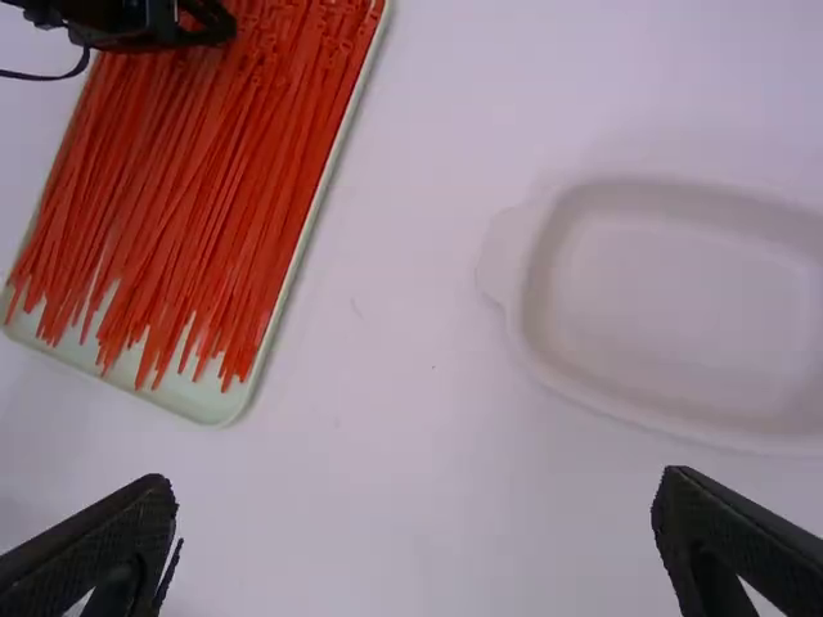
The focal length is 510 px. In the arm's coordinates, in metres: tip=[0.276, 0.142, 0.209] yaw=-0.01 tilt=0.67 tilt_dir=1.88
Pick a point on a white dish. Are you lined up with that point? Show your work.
White dish: pixel (508, 264)
Going straight down, the gripper lands at: (509, 432)
Gap right in the image: about 0.007 m
Gap up in the image: about 0.101 m
Image right, in the arm's axes = (cos(yaw), sin(yaw)) = (cos(-0.01), sin(-0.01)) = (1.000, -0.010)
Image up, in the arm's axes = (-sin(yaw), cos(yaw)) = (0.010, 1.000)
Move = gap right * image right + gap up * image up = 0.007 * (1.000, -0.010) + 0.101 * (0.010, 1.000) = (0.008, 0.101) m
New position = tip + move = (0.276, 0.142) + (0.008, 0.101) = (0.284, 0.243) m
Distance to move = sqrt(0.008^2 + 0.101^2) = 0.101 m
Lined up (within 0.02 m)? 0.101 >= 0.02, so no
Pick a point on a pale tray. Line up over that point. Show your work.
Pale tray: pixel (192, 401)
Going straight down, the gripper lands at: (509, 432)
Gap right in the image: about -0.239 m
Gap up in the image: about 0.022 m
Image right, in the arm's axes = (cos(yaw), sin(yaw)) = (cos(-0.01), sin(-0.01)) = (1.000, -0.010)
Image up, in the arm's axes = (-sin(yaw), cos(yaw)) = (0.010, 1.000)
Move = gap right * image right + gap up * image up = -0.239 * (1.000, -0.010) + 0.022 * (0.010, 1.000) = (-0.239, 0.024) m
New position = tip + move = (0.276, 0.142) + (-0.239, 0.024) = (0.037, 0.166) m
Distance to move = sqrt((-0.239)^2 + 0.024^2) = 0.240 m
Lined up to begin with (within 0.02 m)? 0.240 >= 0.02, so no
